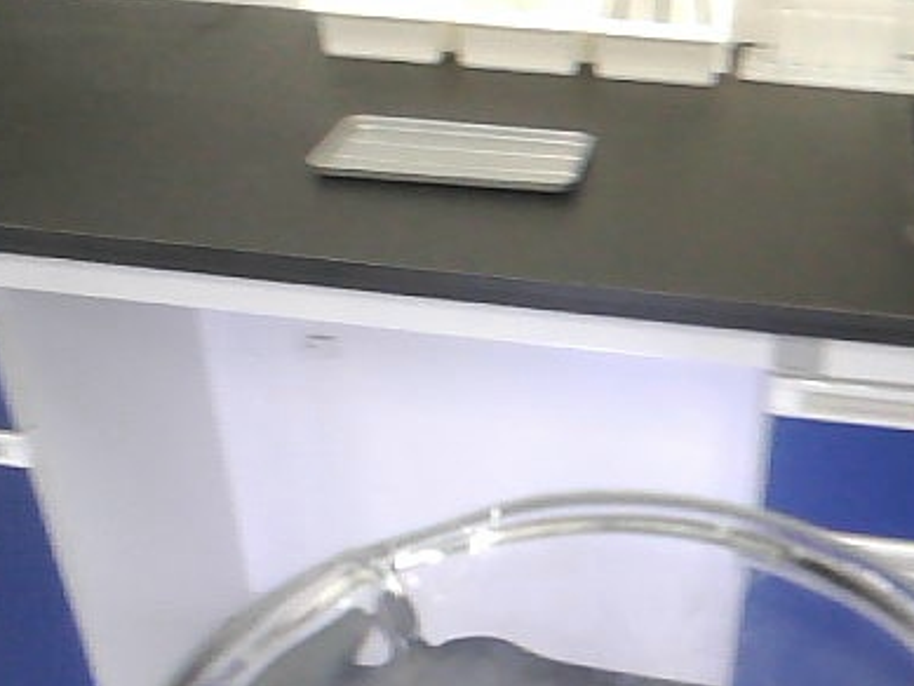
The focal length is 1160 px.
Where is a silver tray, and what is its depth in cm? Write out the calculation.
Location: (449, 151)
Opposite edges: (319, 144), (588, 164)
Size in the image = √((588 − 319)² + (164 − 144)²) = 270 px
Physical size ≈ 25.0 cm
Distance = focal length × physical size / size in the image = 1160 × 25.0 / 270 = 107.4 cm
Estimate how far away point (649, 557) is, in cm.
11.3
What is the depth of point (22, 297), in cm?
103.8
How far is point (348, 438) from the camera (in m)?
1.445
